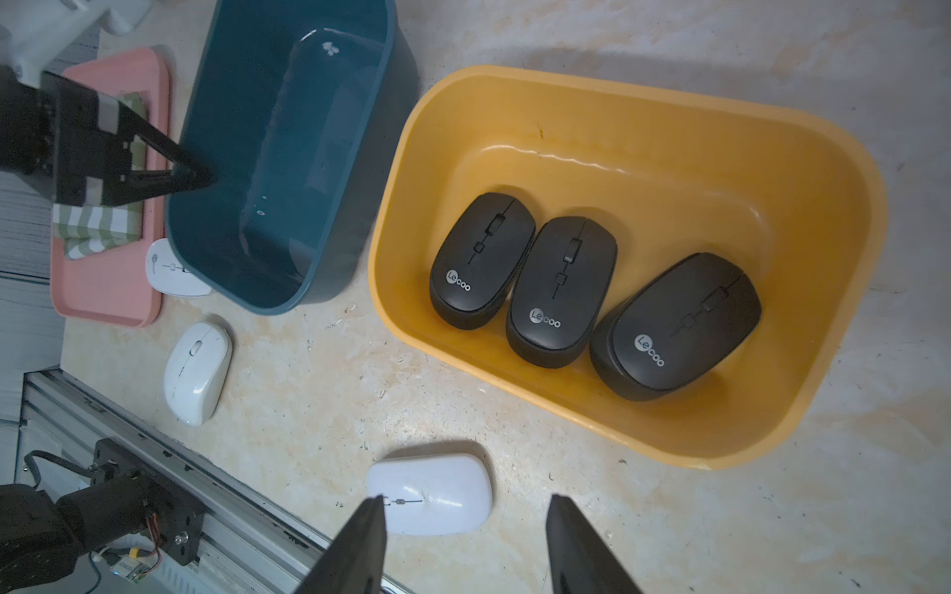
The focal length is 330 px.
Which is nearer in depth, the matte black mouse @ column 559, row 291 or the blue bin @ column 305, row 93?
The matte black mouse is the nearer one.
